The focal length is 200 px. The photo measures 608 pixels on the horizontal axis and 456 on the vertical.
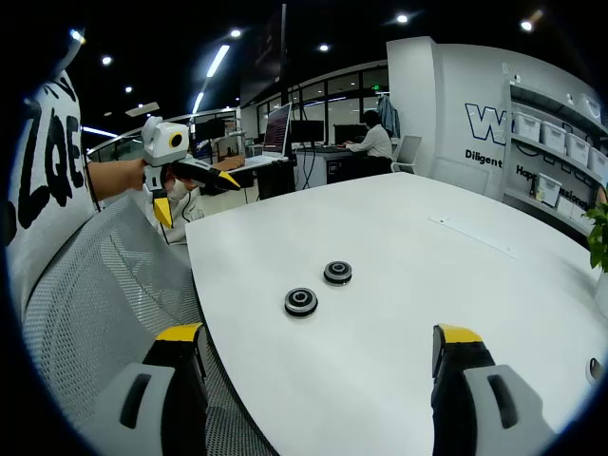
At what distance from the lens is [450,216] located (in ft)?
1.715

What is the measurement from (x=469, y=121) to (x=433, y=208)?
86.09 inches

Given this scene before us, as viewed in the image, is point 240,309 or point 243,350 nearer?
point 243,350

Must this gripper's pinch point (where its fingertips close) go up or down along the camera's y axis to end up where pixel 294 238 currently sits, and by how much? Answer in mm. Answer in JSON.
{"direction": "up", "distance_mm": 51}

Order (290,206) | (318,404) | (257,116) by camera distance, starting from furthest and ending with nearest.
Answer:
(257,116) → (290,206) → (318,404)

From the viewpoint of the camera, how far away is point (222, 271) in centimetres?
33.2

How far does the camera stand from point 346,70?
2.787 metres

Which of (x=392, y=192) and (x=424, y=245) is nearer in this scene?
(x=424, y=245)

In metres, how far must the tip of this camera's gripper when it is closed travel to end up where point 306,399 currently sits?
0.102

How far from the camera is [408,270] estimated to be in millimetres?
317

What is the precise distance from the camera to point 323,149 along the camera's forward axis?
222.6 centimetres

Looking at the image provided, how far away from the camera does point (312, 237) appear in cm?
43.3

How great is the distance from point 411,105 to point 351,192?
2.145 meters

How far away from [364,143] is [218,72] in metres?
3.261

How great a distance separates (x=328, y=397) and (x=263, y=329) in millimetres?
117

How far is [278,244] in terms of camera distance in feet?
1.343

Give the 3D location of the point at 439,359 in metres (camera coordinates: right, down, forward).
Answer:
(0.060, 0.060, 0.068)

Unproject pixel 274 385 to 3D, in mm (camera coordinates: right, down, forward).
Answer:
(-40, 155, 161)

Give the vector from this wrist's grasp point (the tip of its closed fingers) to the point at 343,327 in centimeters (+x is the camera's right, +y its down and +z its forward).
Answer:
(3.3, 5.3, 10.3)

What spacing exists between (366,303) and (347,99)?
4.184 meters

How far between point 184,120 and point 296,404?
5.922 metres

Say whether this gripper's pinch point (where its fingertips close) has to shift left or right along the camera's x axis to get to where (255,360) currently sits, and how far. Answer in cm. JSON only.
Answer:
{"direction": "left", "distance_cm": 6.9}

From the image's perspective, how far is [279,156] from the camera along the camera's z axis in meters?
0.795

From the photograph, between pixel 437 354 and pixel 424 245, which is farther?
pixel 424 245

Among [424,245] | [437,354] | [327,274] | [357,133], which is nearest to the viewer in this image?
[437,354]

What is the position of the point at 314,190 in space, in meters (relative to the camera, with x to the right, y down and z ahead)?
(0.006, -0.163, 0.743)

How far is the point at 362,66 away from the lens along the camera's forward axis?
2553mm
